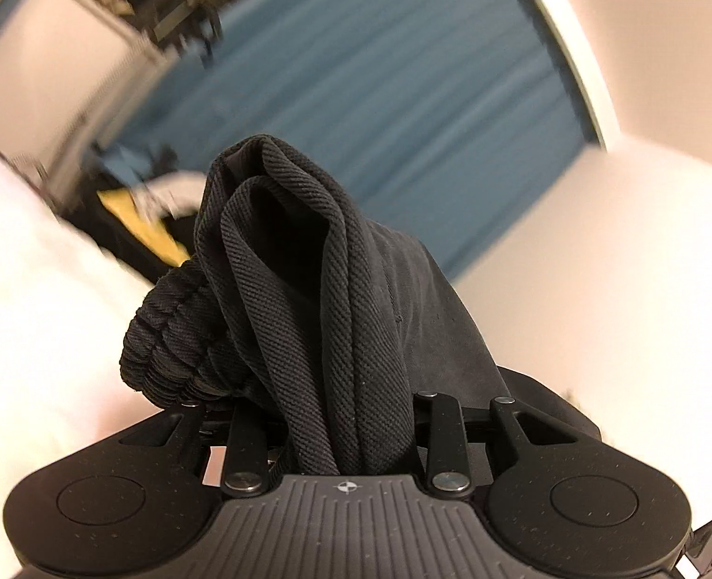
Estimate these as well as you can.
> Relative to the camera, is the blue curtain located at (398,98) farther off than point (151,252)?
yes
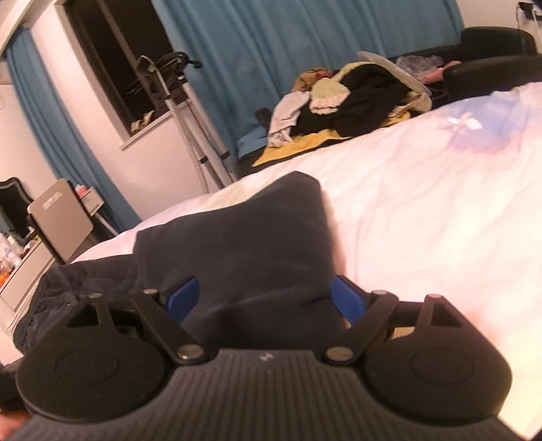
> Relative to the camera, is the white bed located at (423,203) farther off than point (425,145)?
no
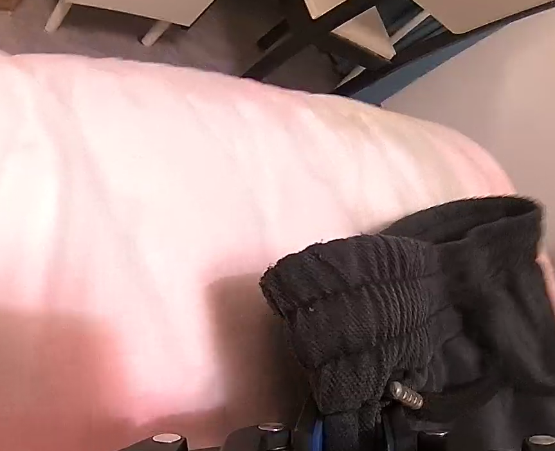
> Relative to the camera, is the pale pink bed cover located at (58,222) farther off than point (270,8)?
no
